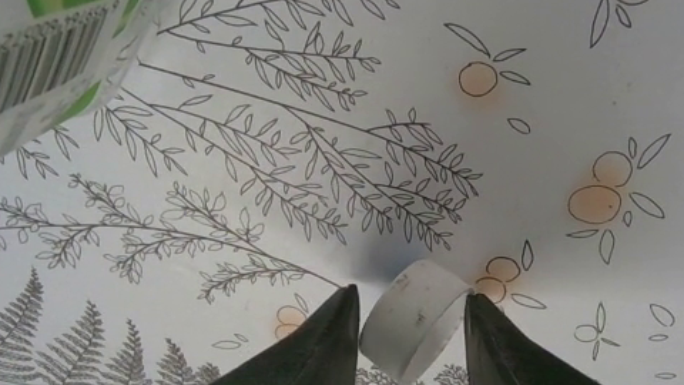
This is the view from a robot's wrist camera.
After a quarter turn to the right, which edge would the green bottle located at (37, 4) be closer to, the bottom or top?
Top.
Someone ordered these by distance from the lens, farthest first: the cap located at (415, 318), then the green bottle located at (37, 4). Is that correct or wrong?
Correct.
If the camera fired its flash, would the green bottle located at (37, 4) catch less of that light than the floral worktop located at (671, 60)?
No.
If the picture were gradually cropped from its right side, which of the green bottle located at (37, 4) or the cap located at (415, 318) would survive longer?
The green bottle.
If the floral worktop located at (671, 60) were pushed toward the right edge of the photo, would it get horizontally farther from the cap located at (415, 318)?
Yes.
